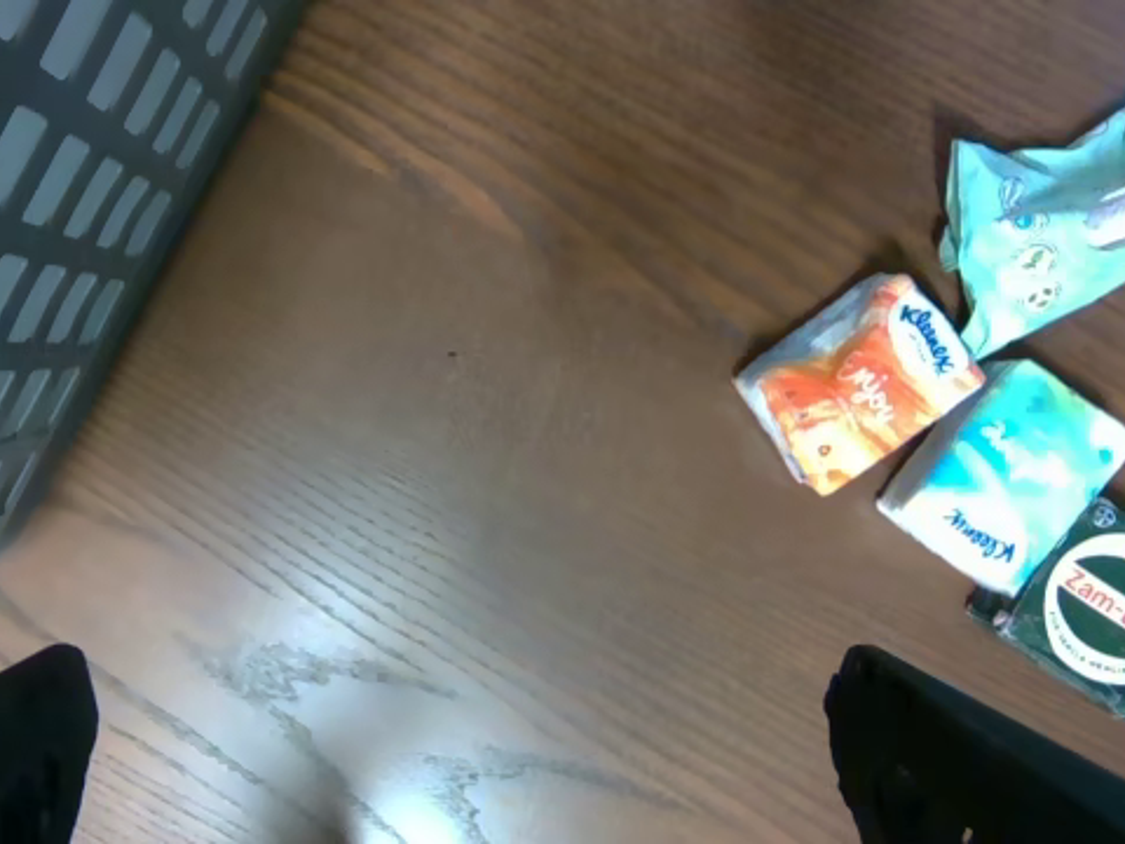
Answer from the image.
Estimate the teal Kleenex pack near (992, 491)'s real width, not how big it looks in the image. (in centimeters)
The teal Kleenex pack near (992, 491): about 7.4 cm.
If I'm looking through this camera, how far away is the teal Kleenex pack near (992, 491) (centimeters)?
Its depth is about 27.3 cm.
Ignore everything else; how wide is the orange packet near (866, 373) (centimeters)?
About 7.6 cm, judging by the image.
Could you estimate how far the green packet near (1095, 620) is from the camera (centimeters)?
Close to 27.7 cm.
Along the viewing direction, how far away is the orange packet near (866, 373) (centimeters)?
I'd estimate 27.1 cm.
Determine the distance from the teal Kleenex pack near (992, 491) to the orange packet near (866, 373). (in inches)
It comes to 2.5 in.
